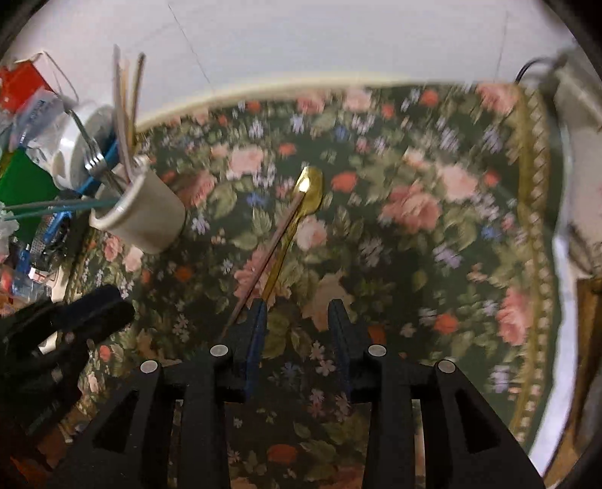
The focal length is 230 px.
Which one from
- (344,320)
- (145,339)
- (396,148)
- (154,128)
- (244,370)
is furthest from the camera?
(154,128)

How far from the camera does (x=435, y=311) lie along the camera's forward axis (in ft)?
0.546

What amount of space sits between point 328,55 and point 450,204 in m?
0.246

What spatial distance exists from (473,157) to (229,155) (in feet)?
1.042

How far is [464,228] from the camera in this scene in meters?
0.195

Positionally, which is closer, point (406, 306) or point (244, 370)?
point (244, 370)

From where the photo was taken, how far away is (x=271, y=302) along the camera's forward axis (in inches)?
8.12

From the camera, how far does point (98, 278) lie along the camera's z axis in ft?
0.869

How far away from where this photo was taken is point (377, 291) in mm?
185

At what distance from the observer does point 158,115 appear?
352 mm

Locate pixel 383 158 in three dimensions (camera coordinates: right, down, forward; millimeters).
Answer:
(96, -100, 247)

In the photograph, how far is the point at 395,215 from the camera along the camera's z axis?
0.214 metres

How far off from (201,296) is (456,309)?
0.244 metres

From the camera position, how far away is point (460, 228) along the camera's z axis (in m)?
0.196

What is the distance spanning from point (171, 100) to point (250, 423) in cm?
50.1

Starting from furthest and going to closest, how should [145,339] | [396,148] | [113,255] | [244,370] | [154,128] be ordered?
[154,128] > [113,255] > [396,148] > [145,339] > [244,370]

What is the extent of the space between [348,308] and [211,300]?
0.132 metres

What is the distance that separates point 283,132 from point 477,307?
0.308 meters

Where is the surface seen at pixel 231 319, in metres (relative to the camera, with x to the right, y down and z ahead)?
(-0.065, 0.070, 0.205)

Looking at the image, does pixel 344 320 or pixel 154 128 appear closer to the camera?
pixel 344 320

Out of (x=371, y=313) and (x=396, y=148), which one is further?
(x=396, y=148)

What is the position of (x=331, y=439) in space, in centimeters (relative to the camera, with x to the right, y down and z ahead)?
(2.7, 16.2, 14.3)

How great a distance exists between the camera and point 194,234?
254 mm
